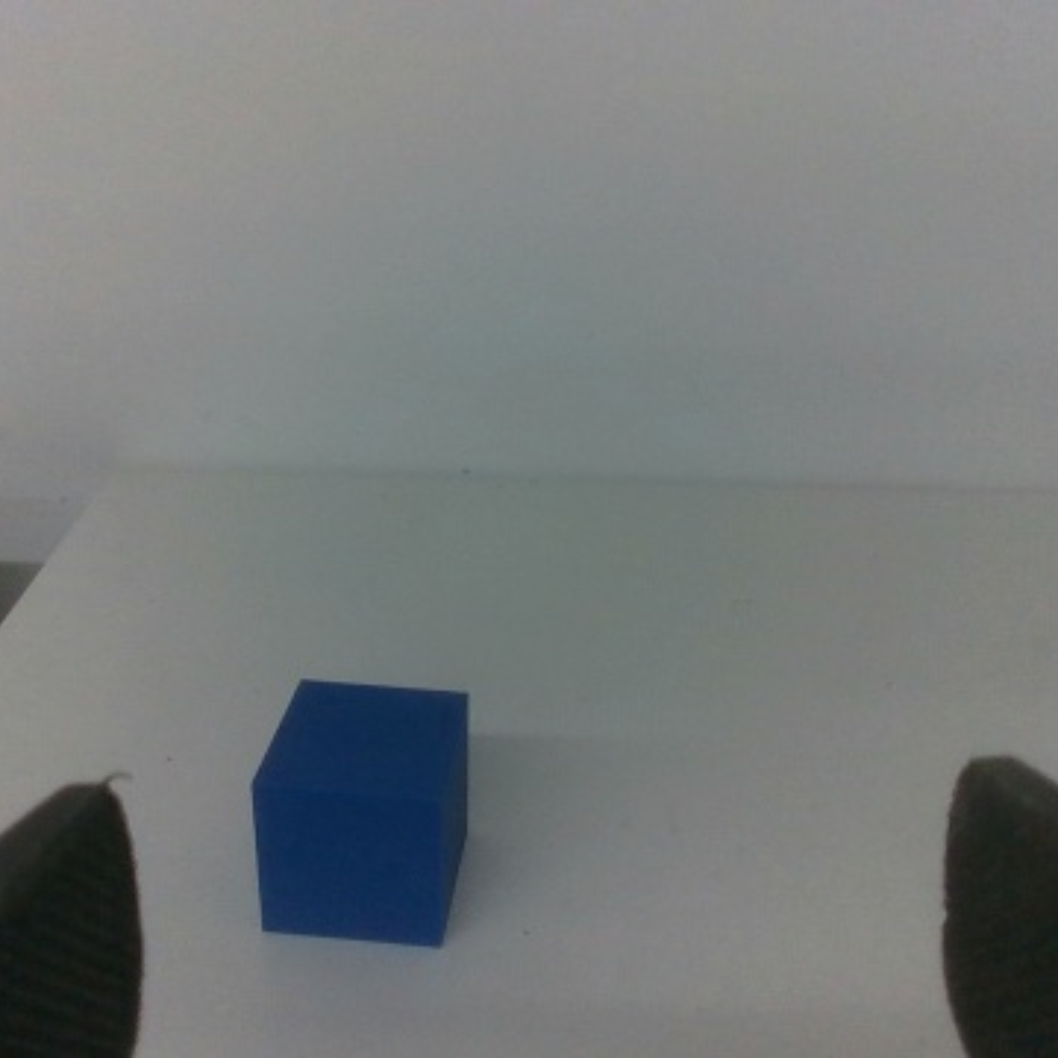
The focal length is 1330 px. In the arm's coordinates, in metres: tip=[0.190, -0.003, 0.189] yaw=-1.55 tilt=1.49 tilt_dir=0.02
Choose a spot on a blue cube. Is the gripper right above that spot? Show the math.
Blue cube: pixel (362, 803)
Spot straight below the gripper: below the image
Gap right in the image ≈ -0.033 m
Gap up in the image ≈ 0.180 m
Image right, in the arm's axes = (cos(yaw), sin(yaw)) = (cos(-1.55), sin(-1.55)) = (0.021, -1.000)
Image up, in the arm's axes = (-sin(yaw), cos(yaw)) = (1.000, 0.021)
Move = gap right · image right + gap up · image up = -0.033 · (0.021, -1.000) + 0.180 · (1.000, 0.021) = (0.179, 0.037) m
Target = tip + move = (0.190, -0.003) + (0.179, 0.037) = (0.369, 0.034) m
Distance to move = √(0.179² + 0.037²) = 0.183 m
Lined up (within 0.02 m)? 0.183 ≥ 0.02, so no
